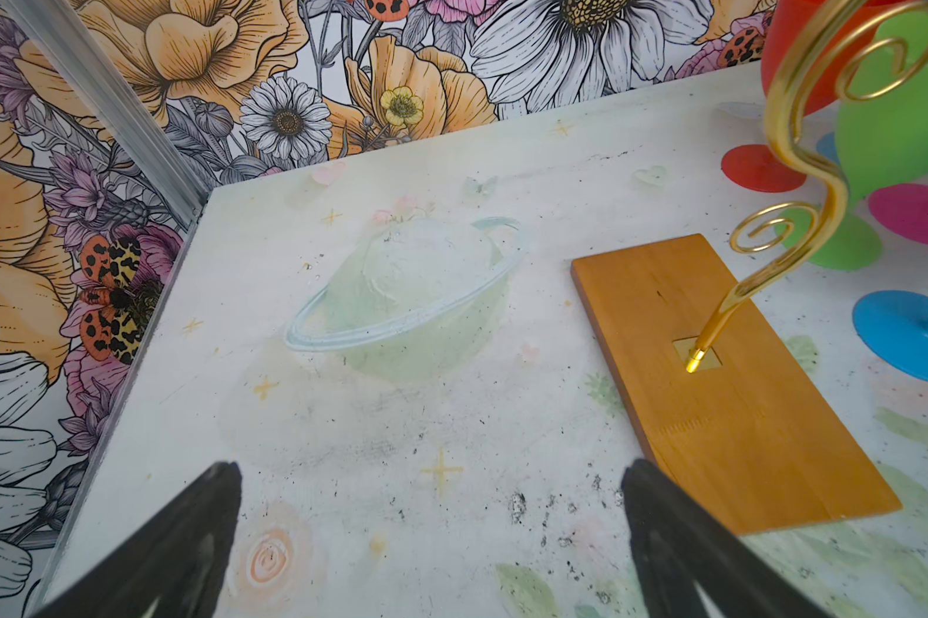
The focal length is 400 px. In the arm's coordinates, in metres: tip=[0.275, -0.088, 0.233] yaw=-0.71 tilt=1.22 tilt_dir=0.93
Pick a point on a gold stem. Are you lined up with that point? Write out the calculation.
Gold stem: pixel (804, 64)
Going straight down, the gripper lands at: (492, 594)
Error right in the image ≈ 0.144 m
Error up in the image ≈ 0.120 m
Image right, in the arm's axes = (cos(yaw), sin(yaw)) = (cos(-0.71), sin(-0.71)) = (0.758, -0.652)
Image up, in the arm's axes = (-sin(yaw), cos(yaw)) = (0.652, 0.758)
Move = error right × image right + error up × image up = 0.144 × (0.758, -0.652) + 0.120 × (0.652, 0.758) = (0.187, -0.003) m
New position = tip + move = (0.275, -0.088) + (0.187, -0.003) = (0.462, -0.091) m
Distance to move = √(0.187² + (-0.003)²) = 0.187 m
Lined up (within 0.02 m)? 0.187 ≥ 0.02, so no
